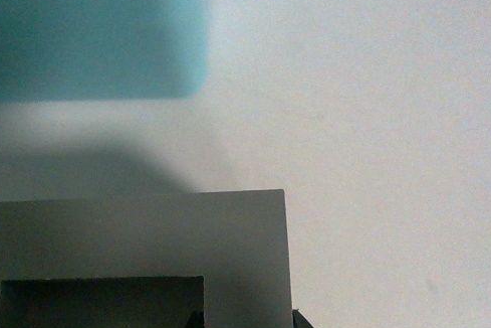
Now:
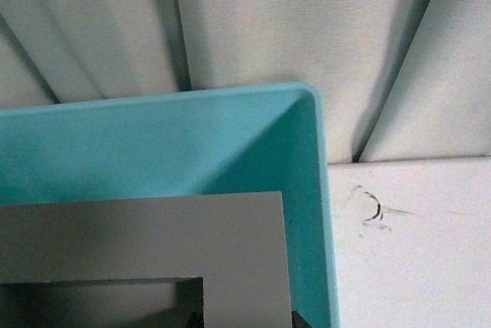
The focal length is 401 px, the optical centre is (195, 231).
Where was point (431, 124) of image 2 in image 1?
out of view
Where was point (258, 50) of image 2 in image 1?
out of view
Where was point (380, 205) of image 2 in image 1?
out of view
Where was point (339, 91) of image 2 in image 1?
out of view
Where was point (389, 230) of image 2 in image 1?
out of view
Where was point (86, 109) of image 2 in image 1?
out of view
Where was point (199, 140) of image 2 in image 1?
out of view
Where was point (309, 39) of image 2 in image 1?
out of view
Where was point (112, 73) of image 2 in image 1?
out of view
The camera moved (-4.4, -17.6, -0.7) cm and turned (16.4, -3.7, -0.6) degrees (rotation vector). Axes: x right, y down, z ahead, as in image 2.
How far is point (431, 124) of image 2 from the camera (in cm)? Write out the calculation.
Match in image 1: out of view, so can't triangulate
Depth ≈ 24.6 cm
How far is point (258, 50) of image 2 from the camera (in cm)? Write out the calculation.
Match in image 1: out of view, so can't triangulate
Depth ≈ 20.1 cm
